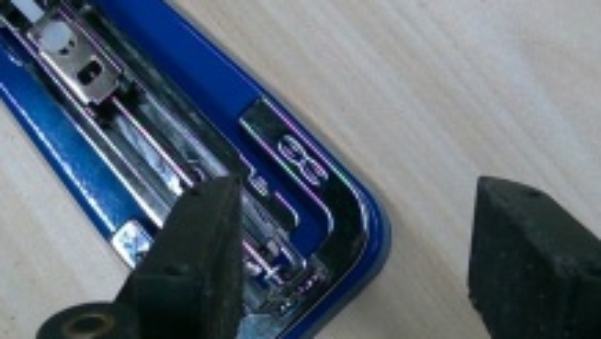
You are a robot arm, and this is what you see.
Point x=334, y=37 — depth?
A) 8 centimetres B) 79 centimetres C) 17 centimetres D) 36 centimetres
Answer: C) 17 centimetres
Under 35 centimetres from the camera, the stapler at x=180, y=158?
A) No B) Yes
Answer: B) Yes
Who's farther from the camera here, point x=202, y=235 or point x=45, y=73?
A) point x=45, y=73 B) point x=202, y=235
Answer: A) point x=45, y=73
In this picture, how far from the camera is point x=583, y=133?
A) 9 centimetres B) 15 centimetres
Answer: B) 15 centimetres
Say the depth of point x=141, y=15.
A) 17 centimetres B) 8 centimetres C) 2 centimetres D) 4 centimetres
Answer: A) 17 centimetres
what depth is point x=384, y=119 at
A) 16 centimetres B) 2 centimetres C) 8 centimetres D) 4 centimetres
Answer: A) 16 centimetres
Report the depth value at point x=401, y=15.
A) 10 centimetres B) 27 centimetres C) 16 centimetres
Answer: C) 16 centimetres
